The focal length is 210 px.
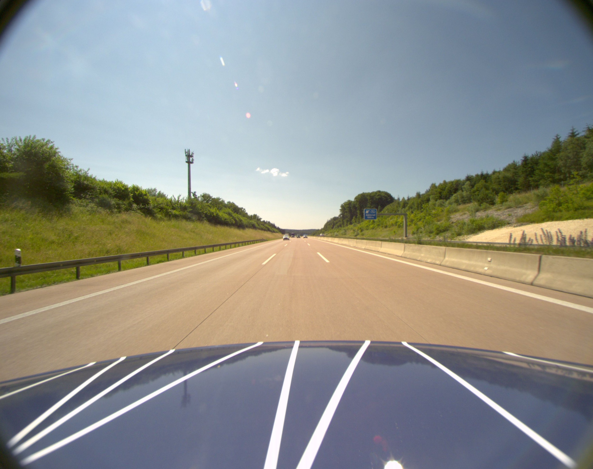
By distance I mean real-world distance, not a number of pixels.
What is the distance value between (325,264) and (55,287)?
1138 centimetres

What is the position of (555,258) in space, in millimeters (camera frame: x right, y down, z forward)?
(6876, 590, 5553)

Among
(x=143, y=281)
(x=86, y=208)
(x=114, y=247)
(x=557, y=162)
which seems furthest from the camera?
(x=557, y=162)

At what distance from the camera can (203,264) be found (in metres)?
12.8

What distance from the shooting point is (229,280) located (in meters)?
7.84

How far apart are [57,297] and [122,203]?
22.4m

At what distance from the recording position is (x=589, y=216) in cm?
2514

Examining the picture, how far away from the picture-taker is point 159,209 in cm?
2935

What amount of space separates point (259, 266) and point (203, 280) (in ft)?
11.3

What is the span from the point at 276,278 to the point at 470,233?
4510 centimetres

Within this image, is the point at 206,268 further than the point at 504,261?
Yes

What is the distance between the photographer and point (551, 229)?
86.0 ft

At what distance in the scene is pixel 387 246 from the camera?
14.9 metres

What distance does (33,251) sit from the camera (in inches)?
437

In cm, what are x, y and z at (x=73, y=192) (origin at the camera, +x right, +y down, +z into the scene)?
(-2148, -421, 1995)

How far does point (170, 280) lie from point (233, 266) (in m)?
3.67

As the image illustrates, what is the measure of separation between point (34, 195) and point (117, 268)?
494 inches

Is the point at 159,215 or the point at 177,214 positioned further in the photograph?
the point at 177,214

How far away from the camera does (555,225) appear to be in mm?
26828

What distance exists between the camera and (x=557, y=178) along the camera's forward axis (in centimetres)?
5002

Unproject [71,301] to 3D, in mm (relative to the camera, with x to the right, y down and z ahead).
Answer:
(-6387, 1811, 5872)

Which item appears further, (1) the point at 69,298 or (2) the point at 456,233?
(2) the point at 456,233

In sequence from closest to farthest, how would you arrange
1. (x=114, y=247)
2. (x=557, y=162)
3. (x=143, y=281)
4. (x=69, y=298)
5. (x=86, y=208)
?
1. (x=69, y=298)
2. (x=143, y=281)
3. (x=114, y=247)
4. (x=86, y=208)
5. (x=557, y=162)
